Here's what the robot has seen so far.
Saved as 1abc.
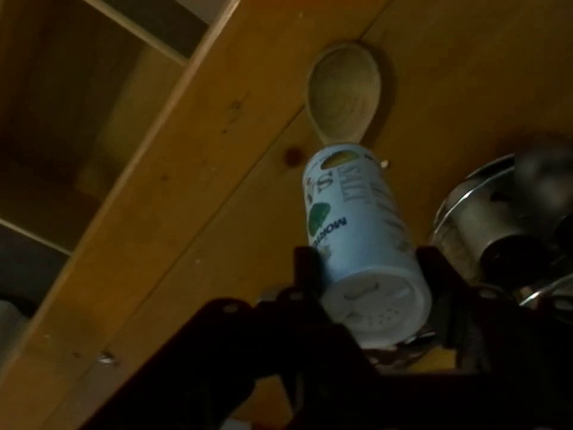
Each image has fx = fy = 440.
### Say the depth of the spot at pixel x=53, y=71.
~0.586 m

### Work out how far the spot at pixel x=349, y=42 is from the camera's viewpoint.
~0.313 m

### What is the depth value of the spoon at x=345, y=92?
~0.332 m

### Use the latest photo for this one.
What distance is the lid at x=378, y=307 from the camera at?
~0.150 m

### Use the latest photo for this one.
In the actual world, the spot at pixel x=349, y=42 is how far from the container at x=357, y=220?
~0.198 m

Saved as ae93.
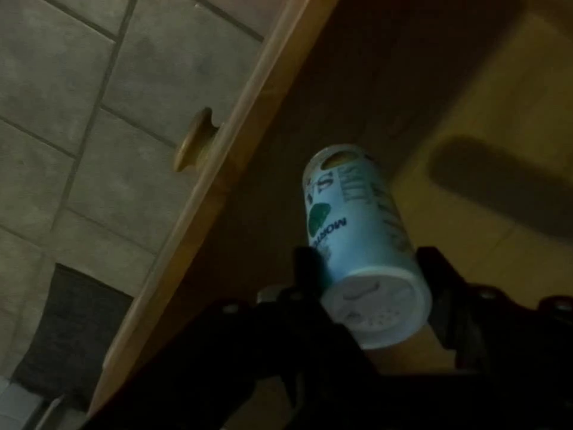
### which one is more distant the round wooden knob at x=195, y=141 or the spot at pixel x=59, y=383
the spot at pixel x=59, y=383

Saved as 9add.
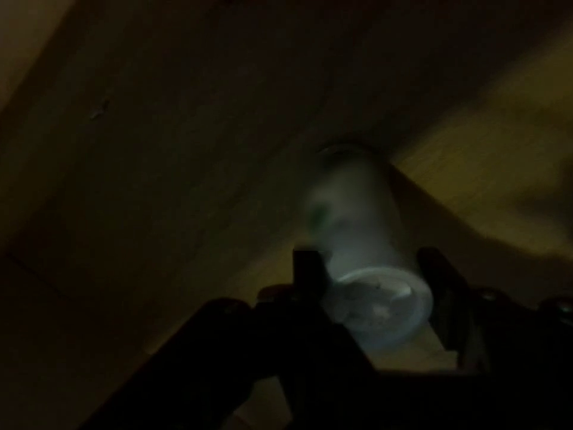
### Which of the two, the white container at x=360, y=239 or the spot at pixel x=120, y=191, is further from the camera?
the spot at pixel x=120, y=191

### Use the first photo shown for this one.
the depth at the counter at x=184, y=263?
~0.451 m

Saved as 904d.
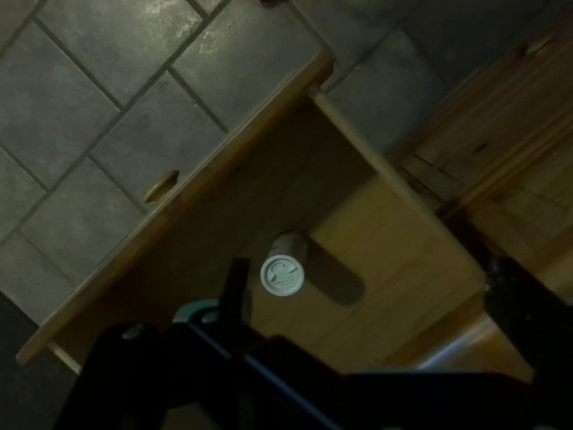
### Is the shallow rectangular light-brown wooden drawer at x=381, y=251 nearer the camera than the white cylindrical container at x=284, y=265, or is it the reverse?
the white cylindrical container

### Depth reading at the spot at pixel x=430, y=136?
~0.899 m

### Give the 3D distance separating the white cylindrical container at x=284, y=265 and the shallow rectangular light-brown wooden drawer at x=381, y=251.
~0.143 m

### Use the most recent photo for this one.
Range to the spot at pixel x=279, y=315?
~0.518 m

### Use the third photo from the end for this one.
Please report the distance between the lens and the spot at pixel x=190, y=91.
~0.966 m

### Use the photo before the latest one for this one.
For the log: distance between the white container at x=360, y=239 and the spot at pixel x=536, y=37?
~0.118 m

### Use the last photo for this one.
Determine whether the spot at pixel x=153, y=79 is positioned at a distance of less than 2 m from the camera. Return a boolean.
true

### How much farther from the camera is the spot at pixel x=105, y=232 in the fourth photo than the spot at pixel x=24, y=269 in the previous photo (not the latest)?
0.920 m

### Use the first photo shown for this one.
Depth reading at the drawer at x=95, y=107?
~0.617 m

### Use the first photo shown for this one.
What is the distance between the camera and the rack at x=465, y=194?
~0.359 m

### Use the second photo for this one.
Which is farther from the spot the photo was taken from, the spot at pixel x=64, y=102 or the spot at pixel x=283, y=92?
the spot at pixel x=64, y=102

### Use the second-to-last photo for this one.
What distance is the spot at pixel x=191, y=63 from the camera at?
~0.206 m

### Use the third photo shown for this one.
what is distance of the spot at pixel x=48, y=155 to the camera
~0.168 m

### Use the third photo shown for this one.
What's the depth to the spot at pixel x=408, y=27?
~0.187 m

